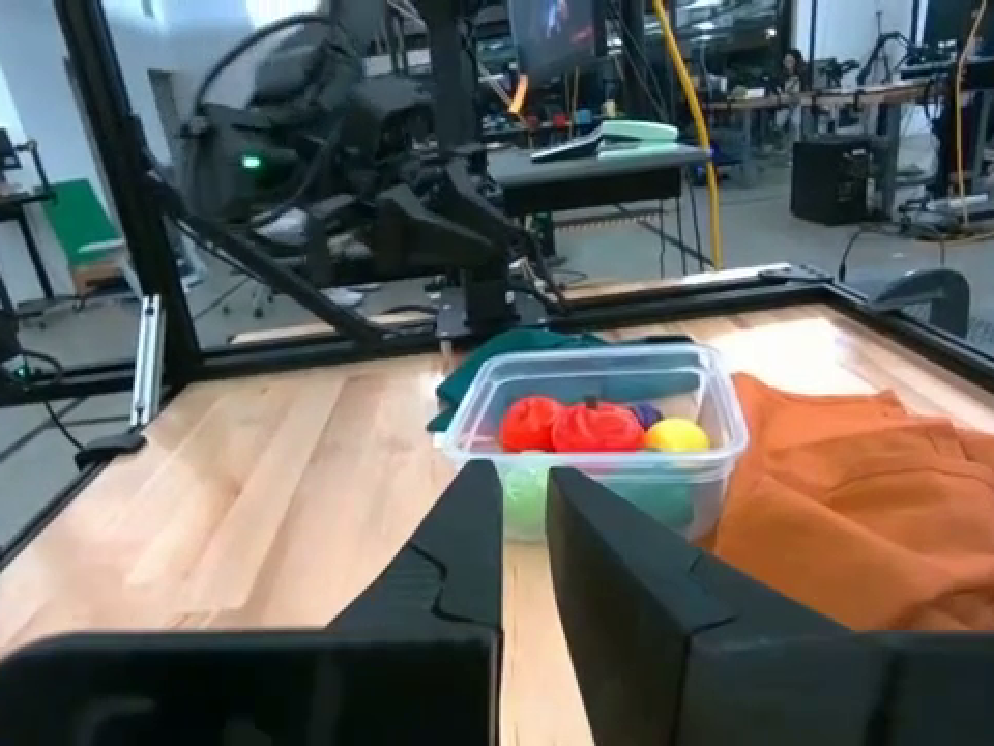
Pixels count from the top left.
The gap between the jaw tips and the plastic container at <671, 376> is about 42 cm.
Your fingertips get to the orange cloth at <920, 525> if you move the hand 21 cm right, 12 cm down and 17 cm forward.
Laterally, the ball at <676, 436> lies away from the gripper tips by 13 cm right.
The lateral offset of the round red toy tomato at <599, 427> from the gripper fingertips is 8 cm right.
The forward distance from the fingertips along the gripper's pointing direction to the ball at <676, 436> is 29 cm.
